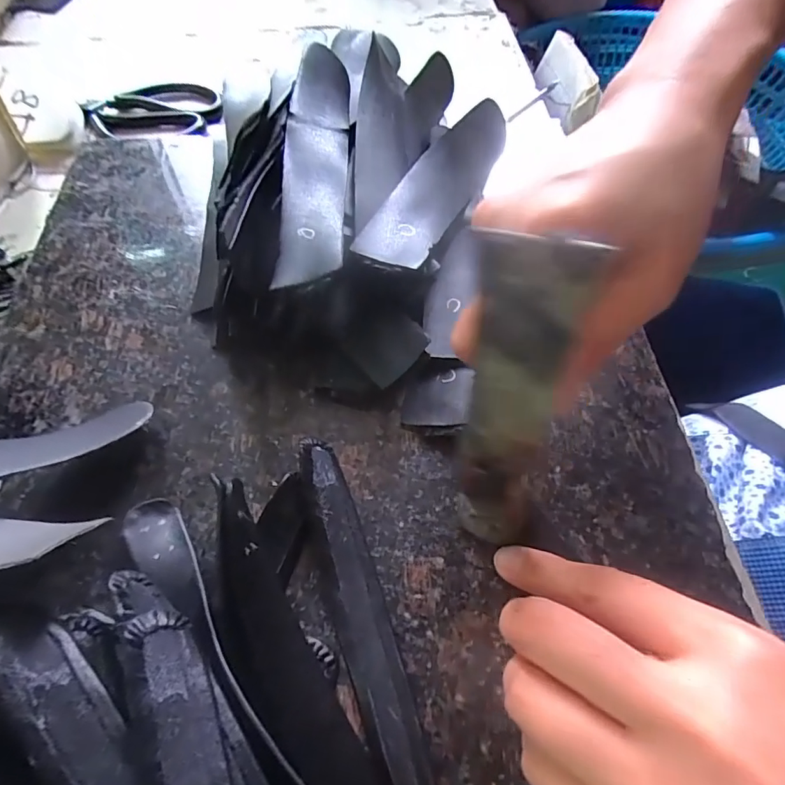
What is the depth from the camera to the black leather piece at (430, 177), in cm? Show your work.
Edge pixels: (497, 104), (370, 261)
Real span parallel to the image plane: about 12.0 cm
Span in pixels = sqrt((497 - 370)^2 + (261 - 104)^2) = 202 px
Focal length: about 480 px
Distance = focal length * real span / span in pixels = 480 * 12.0 / 202 = 28.5 cm
